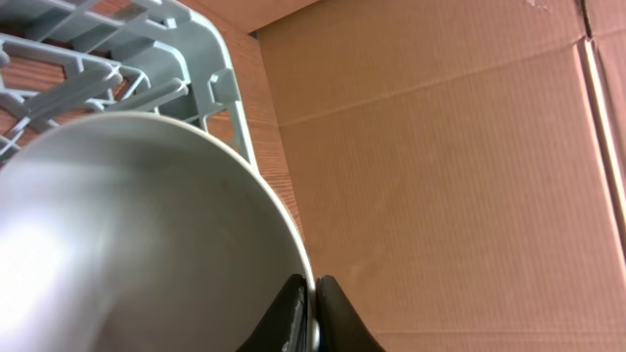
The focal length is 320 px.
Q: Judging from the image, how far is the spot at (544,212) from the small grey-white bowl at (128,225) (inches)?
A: approximately 19.9 in
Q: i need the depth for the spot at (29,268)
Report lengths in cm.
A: approximately 11.4 cm
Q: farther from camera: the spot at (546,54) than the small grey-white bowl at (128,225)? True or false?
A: true
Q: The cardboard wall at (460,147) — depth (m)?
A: approximately 0.468 m
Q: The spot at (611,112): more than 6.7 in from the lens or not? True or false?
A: true
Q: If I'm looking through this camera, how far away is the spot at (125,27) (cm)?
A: approximately 22.1 cm
